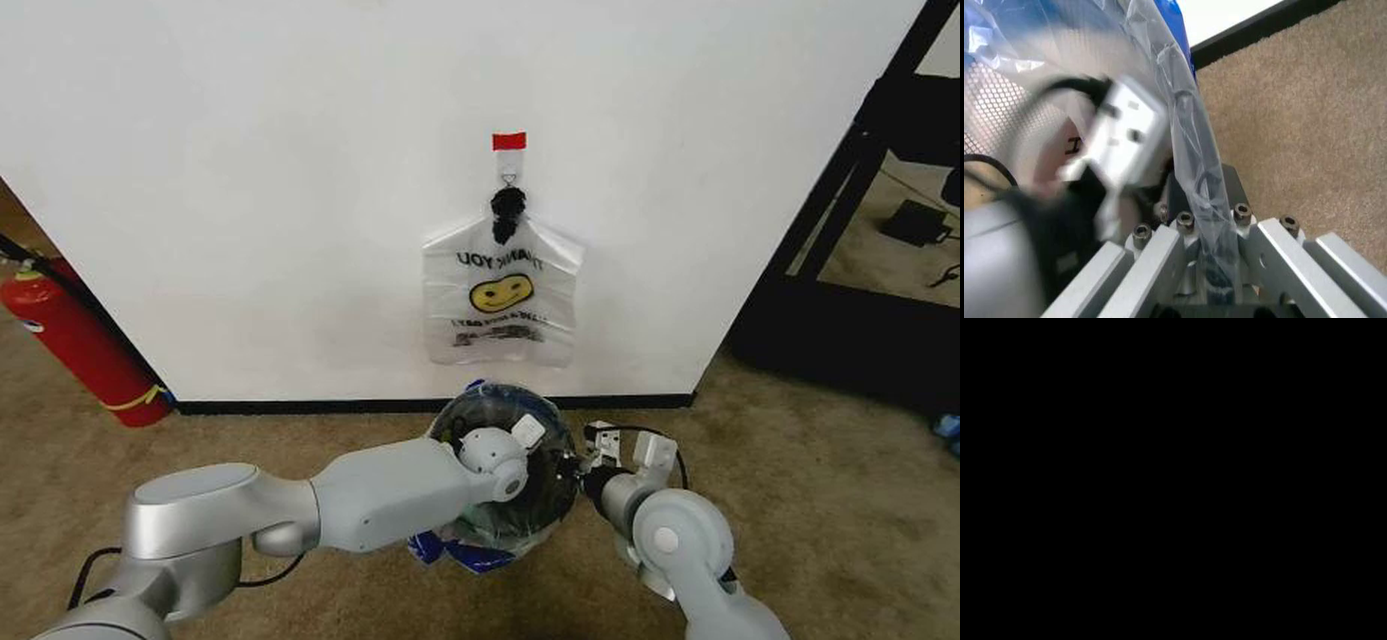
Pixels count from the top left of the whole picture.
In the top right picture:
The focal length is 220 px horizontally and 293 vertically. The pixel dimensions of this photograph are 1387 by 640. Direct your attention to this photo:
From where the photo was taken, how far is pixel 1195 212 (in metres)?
0.092

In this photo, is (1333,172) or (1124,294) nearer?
(1124,294)

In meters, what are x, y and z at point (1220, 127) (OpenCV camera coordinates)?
(0.097, -0.050, 0.439)

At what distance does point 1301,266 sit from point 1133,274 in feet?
0.168

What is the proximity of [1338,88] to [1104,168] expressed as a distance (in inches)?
16.06

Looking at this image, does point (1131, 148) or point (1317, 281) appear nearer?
point (1317, 281)

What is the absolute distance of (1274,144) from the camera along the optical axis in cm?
38.9

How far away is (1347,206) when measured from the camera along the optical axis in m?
0.321

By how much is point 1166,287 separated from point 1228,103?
405 millimetres

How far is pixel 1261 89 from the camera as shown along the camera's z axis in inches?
16.53

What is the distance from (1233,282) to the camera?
89mm

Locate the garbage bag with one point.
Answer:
(1192,146)

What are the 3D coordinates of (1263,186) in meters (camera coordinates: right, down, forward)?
(0.160, 0.034, 0.380)

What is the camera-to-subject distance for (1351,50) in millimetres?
364

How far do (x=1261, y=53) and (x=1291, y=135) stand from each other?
0.144 m

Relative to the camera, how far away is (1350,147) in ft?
1.104

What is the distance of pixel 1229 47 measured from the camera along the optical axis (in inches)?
17.79

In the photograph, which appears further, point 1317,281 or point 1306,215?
point 1306,215
